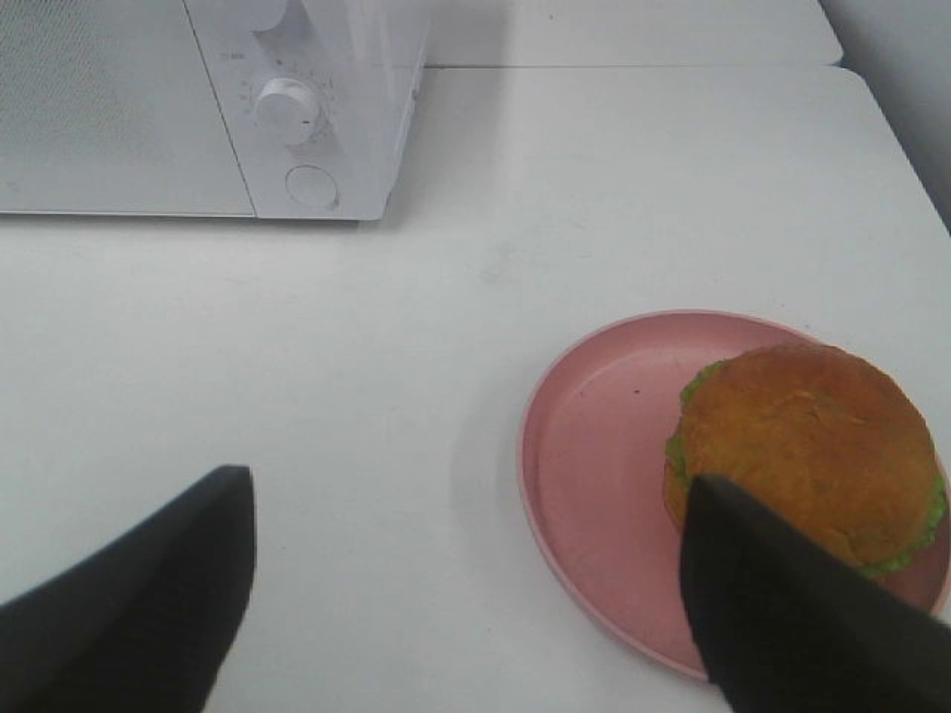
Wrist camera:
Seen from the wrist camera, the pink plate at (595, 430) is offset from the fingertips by 7.2 centimetres right.
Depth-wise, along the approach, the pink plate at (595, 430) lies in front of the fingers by 26.2 centimetres.
